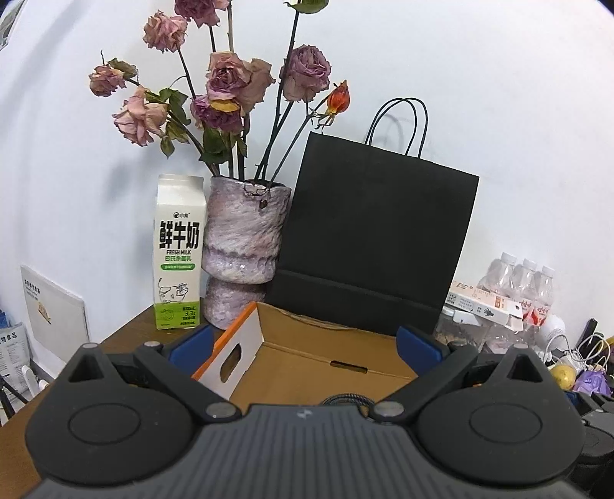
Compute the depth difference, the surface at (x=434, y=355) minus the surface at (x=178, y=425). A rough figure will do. ~51 mm.
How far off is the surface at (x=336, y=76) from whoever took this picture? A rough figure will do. ~434 mm.
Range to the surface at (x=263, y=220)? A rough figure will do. ~395 mm.
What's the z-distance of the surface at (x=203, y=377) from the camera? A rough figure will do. ~252 mm.
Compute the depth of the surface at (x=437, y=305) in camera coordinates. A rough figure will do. ~385 mm.
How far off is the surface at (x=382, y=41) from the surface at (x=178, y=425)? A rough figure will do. ~583 mm.
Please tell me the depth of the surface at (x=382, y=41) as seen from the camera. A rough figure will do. ~403 mm.
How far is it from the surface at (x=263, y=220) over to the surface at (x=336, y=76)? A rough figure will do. ~294 mm.
